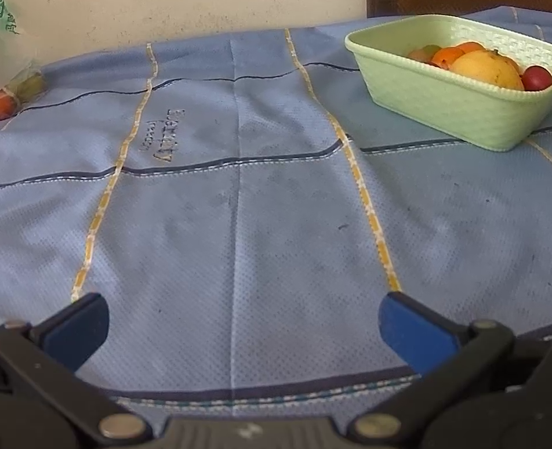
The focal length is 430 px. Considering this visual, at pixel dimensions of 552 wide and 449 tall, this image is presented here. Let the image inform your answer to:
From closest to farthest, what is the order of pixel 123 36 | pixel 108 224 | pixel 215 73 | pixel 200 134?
1. pixel 108 224
2. pixel 200 134
3. pixel 215 73
4. pixel 123 36

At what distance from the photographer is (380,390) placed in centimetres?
16.1

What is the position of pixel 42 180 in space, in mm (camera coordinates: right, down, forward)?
(-172, -31, 285)

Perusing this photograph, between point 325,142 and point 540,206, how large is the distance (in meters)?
0.152

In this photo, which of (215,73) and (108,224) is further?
(215,73)

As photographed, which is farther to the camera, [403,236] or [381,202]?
[381,202]

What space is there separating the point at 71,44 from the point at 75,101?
121mm

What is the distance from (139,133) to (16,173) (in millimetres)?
107

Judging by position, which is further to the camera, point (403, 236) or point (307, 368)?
point (403, 236)

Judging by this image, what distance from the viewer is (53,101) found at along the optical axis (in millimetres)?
410

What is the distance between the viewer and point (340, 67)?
0.415m

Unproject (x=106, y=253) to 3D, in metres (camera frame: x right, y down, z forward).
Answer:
(-0.093, 0.017, 0.226)

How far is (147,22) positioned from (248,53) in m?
0.132

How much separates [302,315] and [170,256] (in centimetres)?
7.9

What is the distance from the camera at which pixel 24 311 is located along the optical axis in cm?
19.6

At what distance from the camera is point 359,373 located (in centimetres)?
16.7

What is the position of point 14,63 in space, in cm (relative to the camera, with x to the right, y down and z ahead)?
(-30.9, -18.8, 41.9)

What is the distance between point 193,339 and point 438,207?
0.154 metres

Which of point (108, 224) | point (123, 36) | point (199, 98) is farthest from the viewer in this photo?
point (123, 36)

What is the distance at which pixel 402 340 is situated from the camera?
119 mm

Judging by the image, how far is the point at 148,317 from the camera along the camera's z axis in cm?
19.4

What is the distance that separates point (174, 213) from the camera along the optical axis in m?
0.251

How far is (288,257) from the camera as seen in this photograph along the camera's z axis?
0.218 metres
